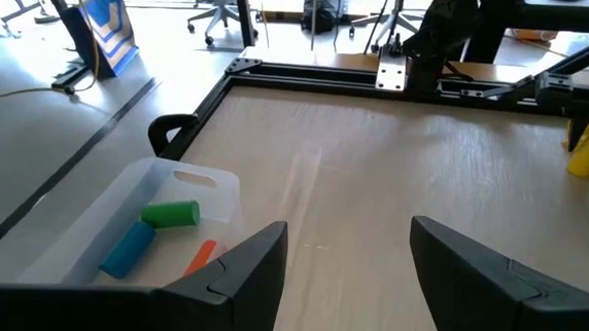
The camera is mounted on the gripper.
[request] Identify the one closer to the camera: pixel (137,177) or pixel (530,43).
[reply] pixel (137,177)
[request] Which one's further back, pixel (529,218) or pixel (193,16)?
[reply] pixel (193,16)
[request] Which one is more distant from the lens: pixel (581,244) or pixel (477,133)?
[reply] pixel (477,133)
[request] quick q: pixel (312,116) under 1300mm from the cam? Yes or no?
[reply] yes
